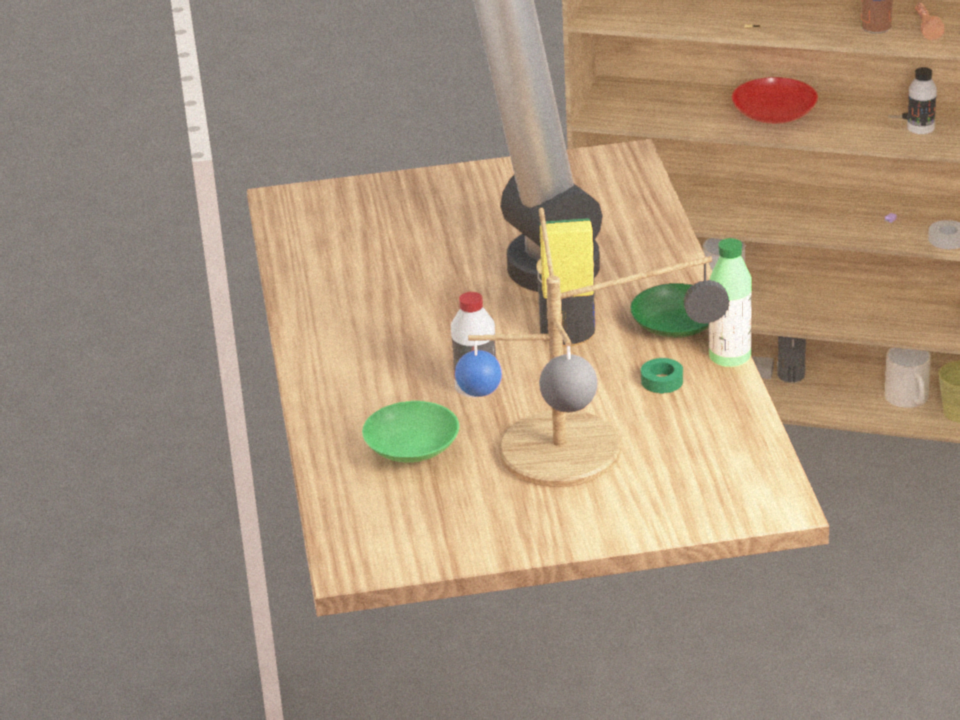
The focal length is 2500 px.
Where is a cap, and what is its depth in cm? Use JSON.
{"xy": [706, 301], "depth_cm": 298.7}
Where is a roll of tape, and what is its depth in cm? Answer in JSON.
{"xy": [662, 381], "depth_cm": 319.1}
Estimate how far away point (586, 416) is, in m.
3.14
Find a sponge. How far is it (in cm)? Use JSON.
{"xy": [568, 254], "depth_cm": 306.3}
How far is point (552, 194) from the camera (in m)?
3.35
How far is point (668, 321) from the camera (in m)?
3.33
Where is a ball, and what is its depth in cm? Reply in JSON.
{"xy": [478, 374], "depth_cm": 300.6}
